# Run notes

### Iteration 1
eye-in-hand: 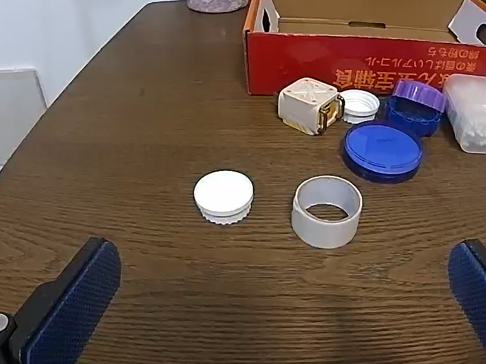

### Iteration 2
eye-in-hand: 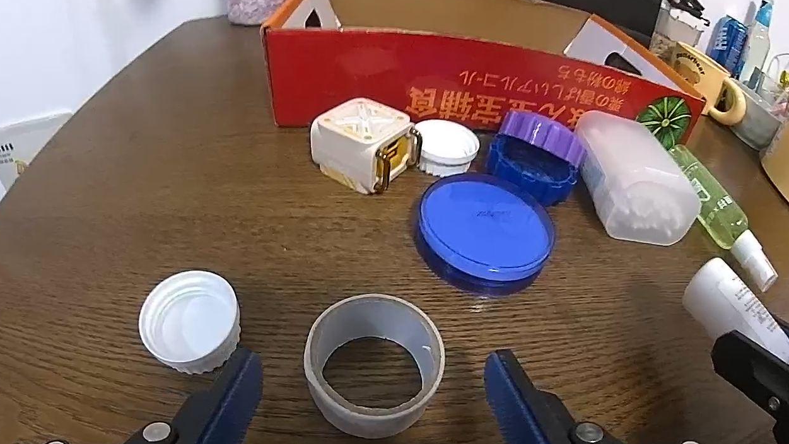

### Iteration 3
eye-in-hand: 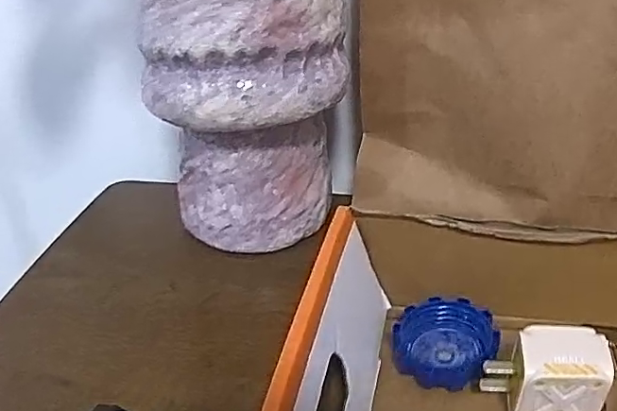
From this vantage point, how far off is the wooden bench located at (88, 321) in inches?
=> around 12.3 inches
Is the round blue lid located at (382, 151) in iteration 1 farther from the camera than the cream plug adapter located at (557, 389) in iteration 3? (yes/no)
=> yes
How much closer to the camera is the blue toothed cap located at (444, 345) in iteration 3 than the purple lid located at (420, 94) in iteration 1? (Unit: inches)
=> 2.3 inches
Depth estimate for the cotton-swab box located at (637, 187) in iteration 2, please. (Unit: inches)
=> around 6.5 inches
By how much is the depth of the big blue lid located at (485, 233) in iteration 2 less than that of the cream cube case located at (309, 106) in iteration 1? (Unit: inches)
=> 6.3 inches
